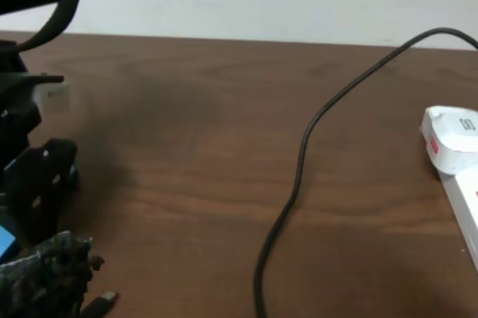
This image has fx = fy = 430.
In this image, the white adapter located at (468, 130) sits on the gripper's right.
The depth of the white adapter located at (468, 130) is 0.348 m.
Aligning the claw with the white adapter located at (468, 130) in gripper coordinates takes 0.147 m right and 0.085 m down.
